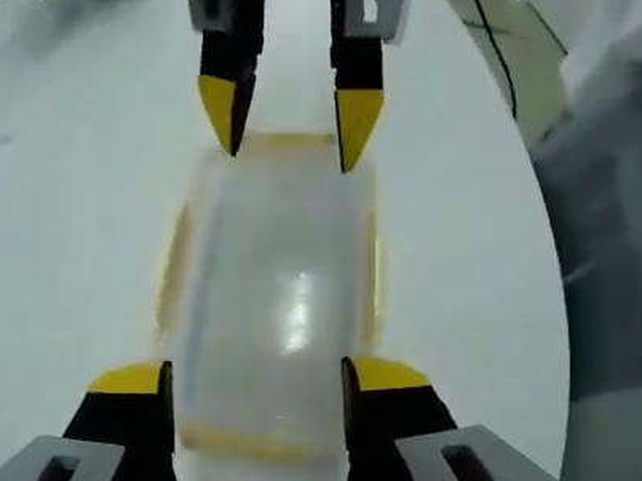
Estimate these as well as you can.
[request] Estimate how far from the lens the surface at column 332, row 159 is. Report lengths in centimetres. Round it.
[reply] About 28 centimetres.
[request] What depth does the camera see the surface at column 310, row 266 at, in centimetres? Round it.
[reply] 25 centimetres from the camera.
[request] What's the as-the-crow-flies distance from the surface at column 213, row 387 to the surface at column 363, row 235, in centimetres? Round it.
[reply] Looks like 16 centimetres.
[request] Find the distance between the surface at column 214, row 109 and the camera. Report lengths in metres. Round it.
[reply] Around 0.16 metres.
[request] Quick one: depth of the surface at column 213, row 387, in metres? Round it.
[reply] 0.21 metres or so.
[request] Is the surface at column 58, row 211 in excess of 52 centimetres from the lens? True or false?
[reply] false
